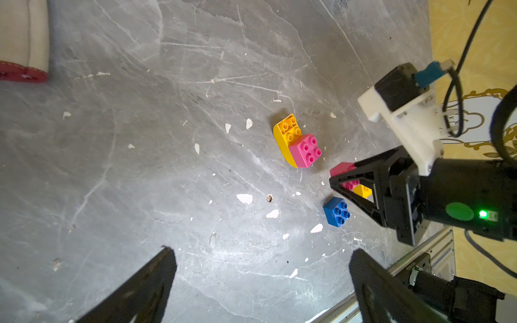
- To drag a selection box from the center of the blue brick at (336, 211) to the center of the pink brick at (306, 153) in top-origin pixel coordinates, would the y displacement be positive or negative?
= negative
- Were the photo printed and hung upside down on a wall, which of the blue brick at (336, 211) or the pink brick at (306, 153) would be seen nearer the ceiling?
= the blue brick
